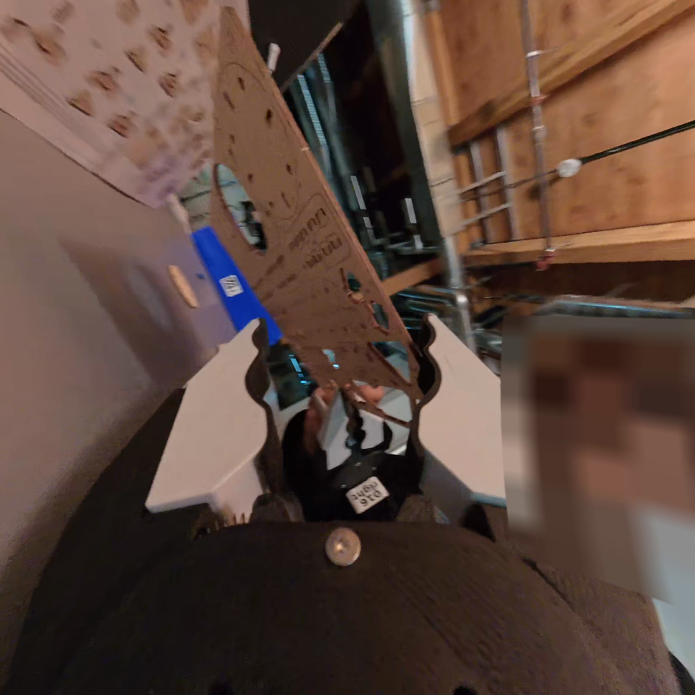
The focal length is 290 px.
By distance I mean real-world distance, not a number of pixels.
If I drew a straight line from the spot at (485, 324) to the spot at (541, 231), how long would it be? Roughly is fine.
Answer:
Around 1.0 meters.
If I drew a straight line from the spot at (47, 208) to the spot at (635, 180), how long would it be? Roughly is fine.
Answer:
Around 3.1 meters.
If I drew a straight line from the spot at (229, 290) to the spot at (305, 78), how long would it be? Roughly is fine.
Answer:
Around 5.7 meters.
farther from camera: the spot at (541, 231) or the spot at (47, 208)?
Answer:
The spot at (541, 231).
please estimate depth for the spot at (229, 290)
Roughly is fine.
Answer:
That's 0.6 meters.
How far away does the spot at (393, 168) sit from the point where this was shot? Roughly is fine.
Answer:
Somewhere near 4.1 meters.
